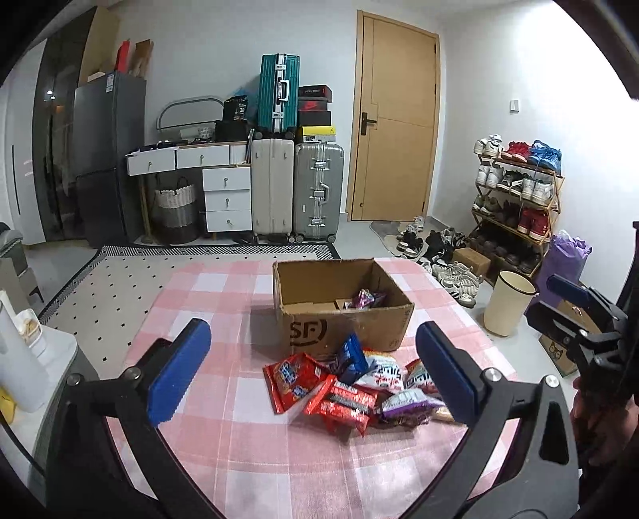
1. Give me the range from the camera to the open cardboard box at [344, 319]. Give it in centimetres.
34.7 cm
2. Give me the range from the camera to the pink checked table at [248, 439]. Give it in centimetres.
24.2 cm
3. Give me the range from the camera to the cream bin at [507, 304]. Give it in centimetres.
90.7 cm
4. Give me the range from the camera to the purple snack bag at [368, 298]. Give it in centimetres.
44.6 cm
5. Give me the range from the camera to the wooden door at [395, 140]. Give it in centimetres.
216.9 cm
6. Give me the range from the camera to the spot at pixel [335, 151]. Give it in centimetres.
163.9 cm
